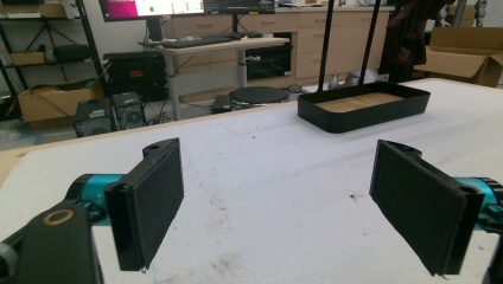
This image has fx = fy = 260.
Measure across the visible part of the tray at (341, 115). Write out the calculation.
Physical size ≈ 19.7 cm
Edges: (302, 117), (428, 95)
Apparent size = √((428 - 302)² + (117 - 95)²) = 128 px
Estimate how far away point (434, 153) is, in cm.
30.3
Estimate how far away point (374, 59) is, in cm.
309.0
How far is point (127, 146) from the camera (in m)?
0.343
